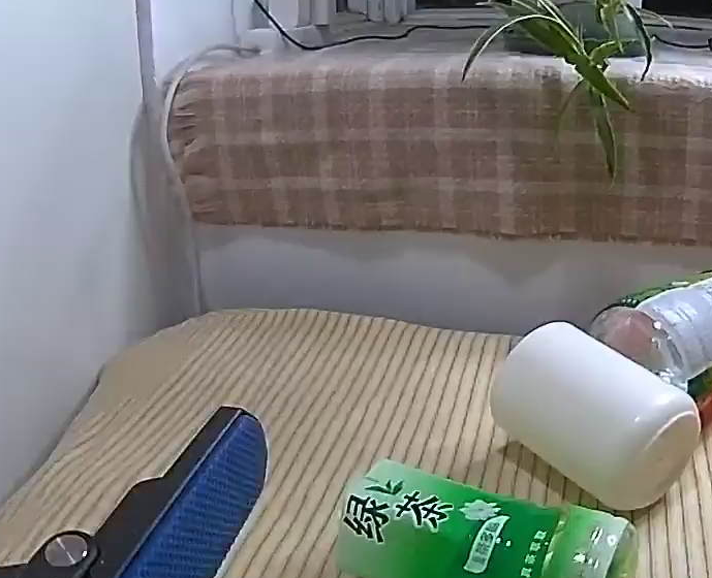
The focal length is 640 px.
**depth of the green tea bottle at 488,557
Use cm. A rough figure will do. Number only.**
22

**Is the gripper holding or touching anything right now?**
No, the visible blue-padded gripper finger doesn't appear to be holding anything.

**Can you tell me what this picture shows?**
A white cylindrical container and some plastic bottles lie on a striped cloth surface, with a dark gripper part with a blue pad at the lower left and a plant on a cloth-covered ledge behind.

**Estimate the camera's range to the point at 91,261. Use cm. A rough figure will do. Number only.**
50

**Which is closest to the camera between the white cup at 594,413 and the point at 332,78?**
white cup at 594,413

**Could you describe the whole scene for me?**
Several items lie on their sides on a beige striped cloth, including a bottle with a green label bearing Chinese characters, a white cylindrical container and a clear plastic bottle at the right edge. Behind them is a ledge draped with a pinkish-brown and cream plaid cloth, with long green plant leaves hanging over it. A black gripper part with a blue textured pad reaches in from the lower left, near a white wall.

